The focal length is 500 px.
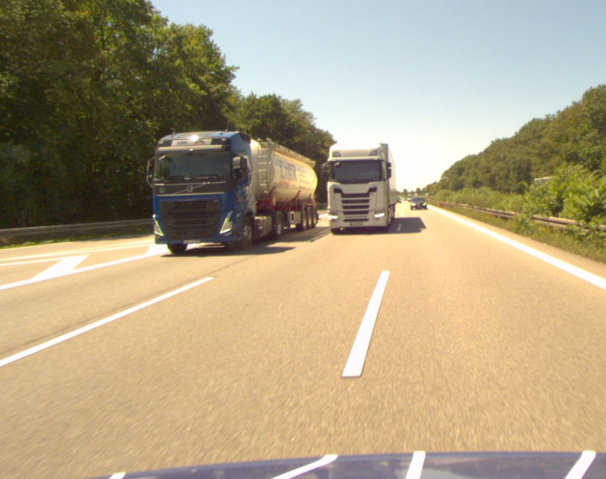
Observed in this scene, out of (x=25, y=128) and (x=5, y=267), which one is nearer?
(x=5, y=267)

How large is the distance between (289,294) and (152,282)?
3.77m

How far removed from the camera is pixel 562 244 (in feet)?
42.3

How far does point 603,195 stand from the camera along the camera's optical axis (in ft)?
36.4

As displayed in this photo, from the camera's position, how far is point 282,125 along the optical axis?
70.6 m

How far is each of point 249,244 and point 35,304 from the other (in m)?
7.34

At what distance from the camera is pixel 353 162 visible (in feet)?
68.2

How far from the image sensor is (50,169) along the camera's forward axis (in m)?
30.9

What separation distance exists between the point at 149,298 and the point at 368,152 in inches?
517

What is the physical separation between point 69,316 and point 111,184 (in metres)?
31.7

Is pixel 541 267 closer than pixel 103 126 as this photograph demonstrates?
Yes

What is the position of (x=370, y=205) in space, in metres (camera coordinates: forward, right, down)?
(20.68, 2.99, -1.41)

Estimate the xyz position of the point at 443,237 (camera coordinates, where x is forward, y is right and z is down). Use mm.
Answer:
(18869, 5601, -84)

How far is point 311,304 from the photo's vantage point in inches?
315

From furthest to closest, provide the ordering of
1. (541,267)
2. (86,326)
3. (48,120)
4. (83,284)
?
1. (48,120)
2. (83,284)
3. (541,267)
4. (86,326)

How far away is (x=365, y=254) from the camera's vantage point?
14417 mm

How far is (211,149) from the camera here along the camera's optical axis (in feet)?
50.5

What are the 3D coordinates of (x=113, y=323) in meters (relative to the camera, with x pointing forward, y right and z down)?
(8.02, -2.50, 1.15)

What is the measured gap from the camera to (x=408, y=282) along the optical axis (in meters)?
9.35

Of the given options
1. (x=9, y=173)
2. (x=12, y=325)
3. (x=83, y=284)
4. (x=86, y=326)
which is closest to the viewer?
(x=86, y=326)

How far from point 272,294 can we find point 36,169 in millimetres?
25914

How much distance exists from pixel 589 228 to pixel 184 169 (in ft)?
40.2

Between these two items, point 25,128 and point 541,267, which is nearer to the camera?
point 541,267
